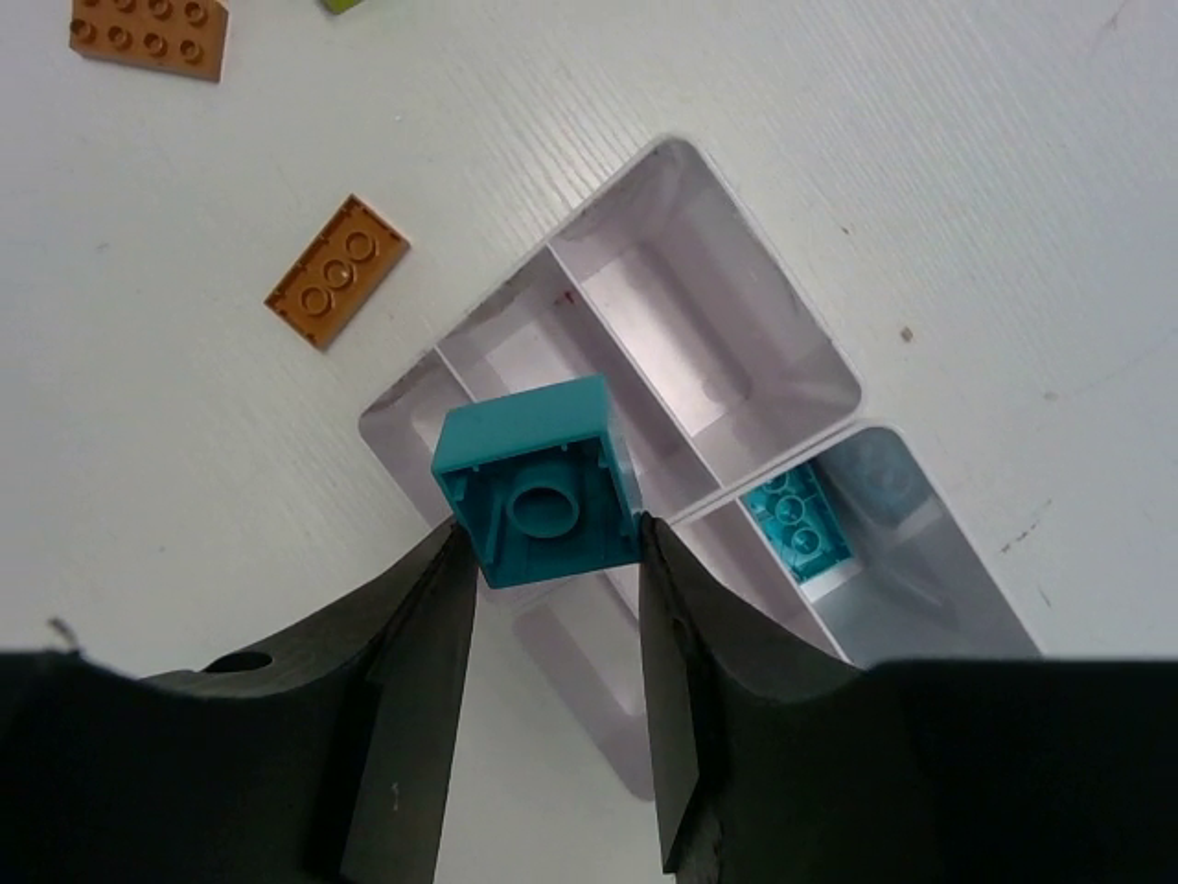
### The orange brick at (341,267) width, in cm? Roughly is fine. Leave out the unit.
4

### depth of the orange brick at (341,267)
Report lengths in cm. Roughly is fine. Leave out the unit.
33

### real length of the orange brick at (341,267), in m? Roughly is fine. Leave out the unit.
0.06

